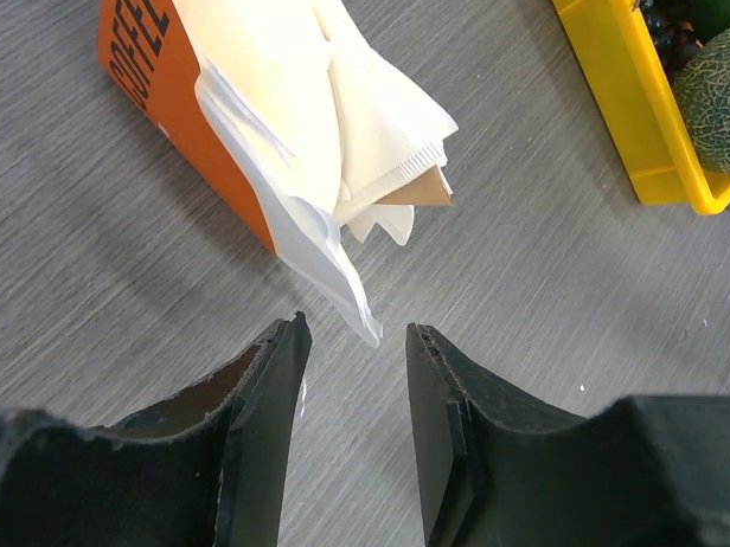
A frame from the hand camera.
distance camera to the surface at (527,141) (centimetres)	36
the surface at (215,520) distance from lens (centimetres)	6
measured distance the surface at (527,141) to the surface at (305,387) (centimetres)	25
distance between the surface at (231,36) and the surface at (215,520) (centimetres)	15
direct distance the surface at (668,281)–the surface at (725,342) (centimetres)	12
depth gap the surface at (725,342) vs the surface at (305,387) (centimetres)	20
viewer distance to the surface at (231,36) (centimetres)	15
